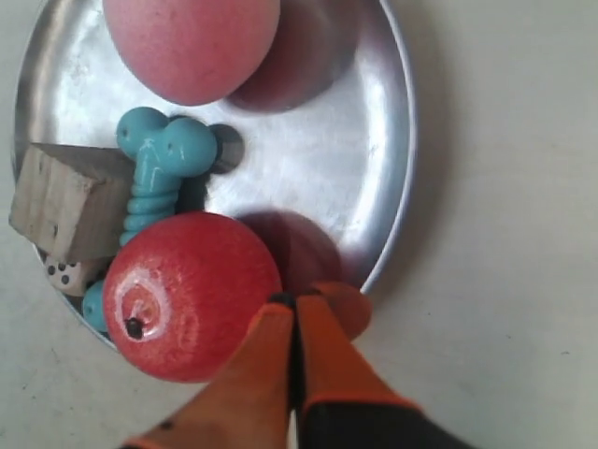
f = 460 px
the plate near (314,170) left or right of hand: Right
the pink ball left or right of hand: Left
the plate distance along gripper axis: 0.125 m
